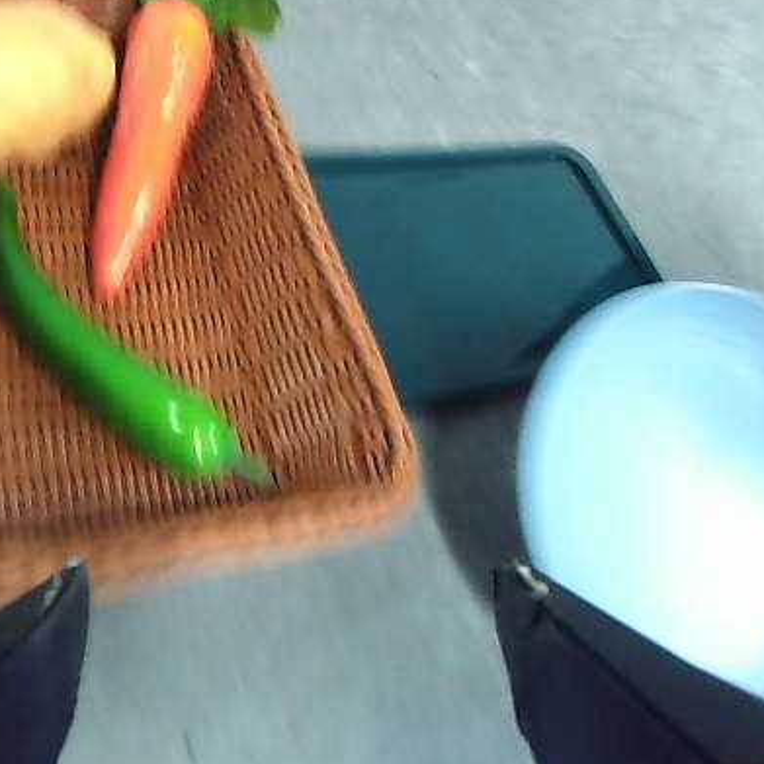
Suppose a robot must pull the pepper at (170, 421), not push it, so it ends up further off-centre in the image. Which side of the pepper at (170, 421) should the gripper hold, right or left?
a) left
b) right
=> a) left
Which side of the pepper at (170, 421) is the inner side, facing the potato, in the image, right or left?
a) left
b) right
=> a) left
